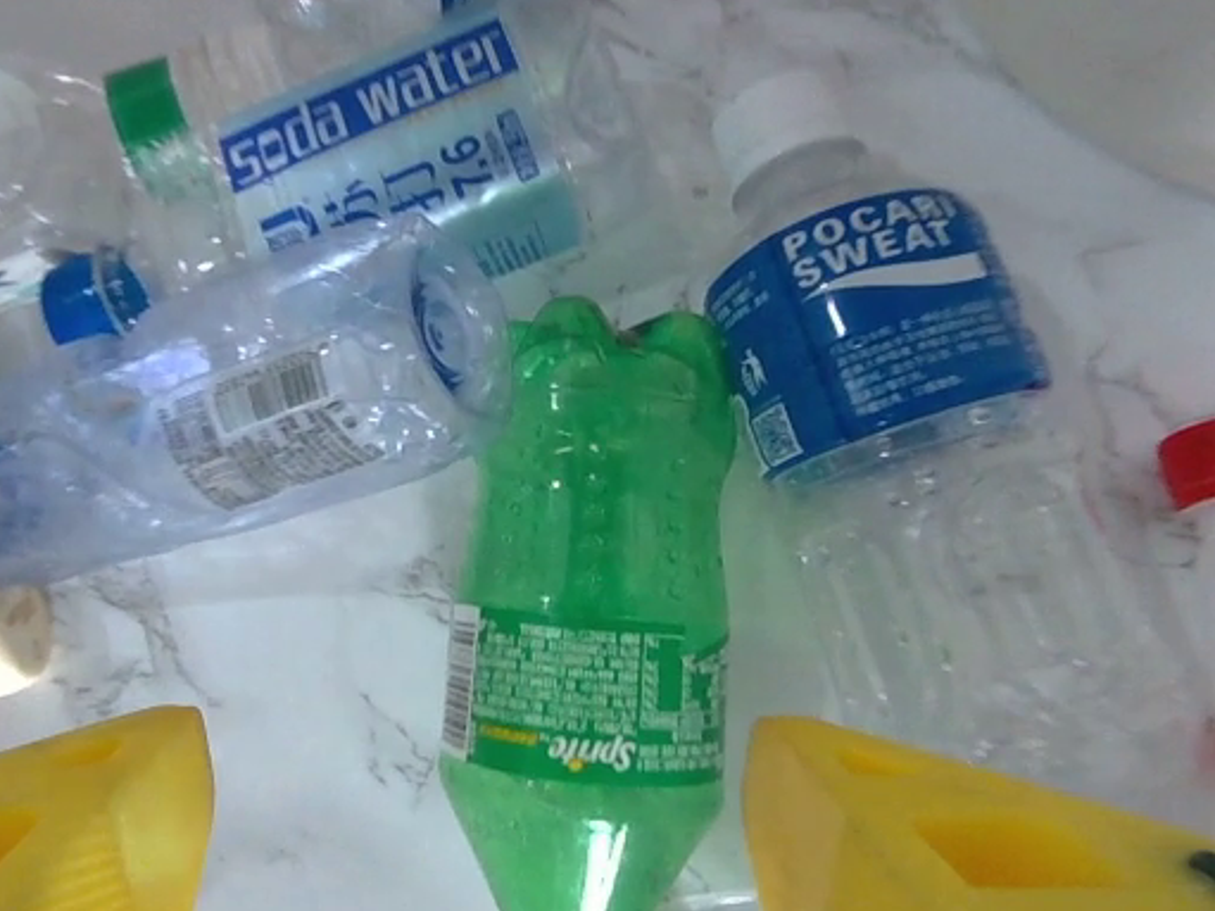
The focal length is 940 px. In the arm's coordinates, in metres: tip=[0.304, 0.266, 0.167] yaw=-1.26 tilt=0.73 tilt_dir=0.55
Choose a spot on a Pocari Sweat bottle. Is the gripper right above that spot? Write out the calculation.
Pocari Sweat bottle: at (878, 346)
Going straight down, the gripper lands at: (578, 718)
Gap right in the image ≈ 0.060 m
Gap up in the image ≈ 0.070 m
Image right, in the arm's axes = (cos(yaw), sin(yaw)) = (cos(-1.26), sin(-1.26)) = (0.306, -0.952)
Image up, in the arm's axes = (-sin(yaw), cos(yaw)) = (0.952, 0.306)
Move = gap right * image right + gap up * image up = 0.060 * (0.306, -0.952) + 0.070 * (0.952, 0.306) = (0.085, -0.036) m
Target = tip + move = (0.304, 0.266) + (0.085, -0.036) = (0.389, 0.230) m
Distance to move = sqrt(0.085^2 + (-0.036)^2) = 0.092 m
Lined up (within 0.02 m)? 0.092 >= 0.02, so no
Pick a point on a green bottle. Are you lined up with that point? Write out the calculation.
Green bottle: at (593, 583)
Going straight down, the gripper lands at: (578, 718)
Gap right in the image ≈ 0.004 m
Gap up in the image ≈ 0.026 m
Image right, in the arm's axes = (cos(yaw), sin(yaw)) = (cos(-1.26), sin(-1.26)) = (0.306, -0.952)
Image up, in the arm's axes = (-sin(yaw), cos(yaw)) = (0.952, 0.306)
Move = gap right * image right + gap up * image up = 0.004 * (0.306, -0.952) + 0.026 * (0.952, 0.306) = (0.026, 0.004) m
Target = tip + move = (0.304, 0.266) + (0.026, 0.004) = (0.330, 0.270) m
Distance to move = sqrt(0.026^2 + 0.004^2) = 0.026 m
Lined up (within 0.02 m)? 0.026 >= 0.02, so no
